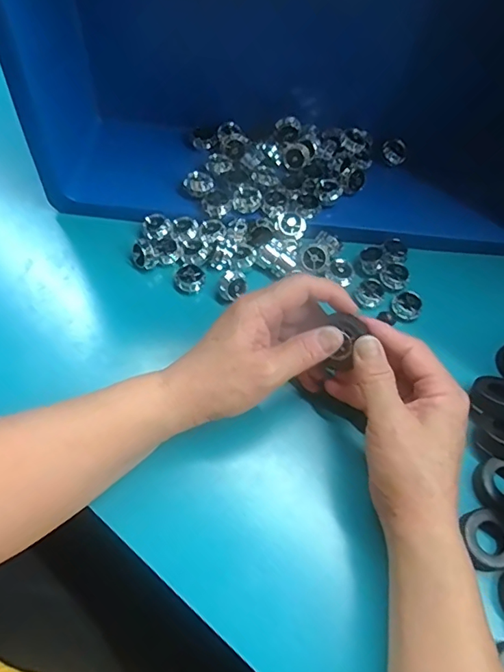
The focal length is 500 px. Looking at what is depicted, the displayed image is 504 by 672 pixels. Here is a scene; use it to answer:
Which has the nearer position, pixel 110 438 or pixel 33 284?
pixel 110 438

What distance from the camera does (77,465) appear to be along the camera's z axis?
300mm

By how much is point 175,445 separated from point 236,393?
0.262ft

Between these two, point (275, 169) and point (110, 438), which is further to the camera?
point (275, 169)

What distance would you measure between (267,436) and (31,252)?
0.833 ft

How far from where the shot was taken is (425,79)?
566 mm

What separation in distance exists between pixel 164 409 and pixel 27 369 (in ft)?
0.462

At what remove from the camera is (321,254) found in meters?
0.426

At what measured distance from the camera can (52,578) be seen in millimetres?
506

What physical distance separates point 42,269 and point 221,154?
0.630 feet

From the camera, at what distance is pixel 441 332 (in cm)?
59.6

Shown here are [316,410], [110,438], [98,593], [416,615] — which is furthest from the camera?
[98,593]

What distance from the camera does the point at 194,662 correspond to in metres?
0.493

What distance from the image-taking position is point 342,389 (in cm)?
35.7

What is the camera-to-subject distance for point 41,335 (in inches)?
15.59

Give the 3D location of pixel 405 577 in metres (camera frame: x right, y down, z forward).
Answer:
(0.086, 0.136, 0.281)

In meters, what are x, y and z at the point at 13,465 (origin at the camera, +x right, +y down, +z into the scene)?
(-0.137, 0.075, 0.287)

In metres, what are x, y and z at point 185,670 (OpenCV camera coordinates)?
(-0.065, 0.328, 0.488)

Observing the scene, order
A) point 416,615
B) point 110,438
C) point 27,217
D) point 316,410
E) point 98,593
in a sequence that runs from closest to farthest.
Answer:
point 416,615 → point 110,438 → point 316,410 → point 27,217 → point 98,593

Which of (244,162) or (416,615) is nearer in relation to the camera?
(416,615)

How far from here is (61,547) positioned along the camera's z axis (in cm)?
52.1

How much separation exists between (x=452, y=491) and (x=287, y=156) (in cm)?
33.0

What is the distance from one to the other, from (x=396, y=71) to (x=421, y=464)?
46.2cm
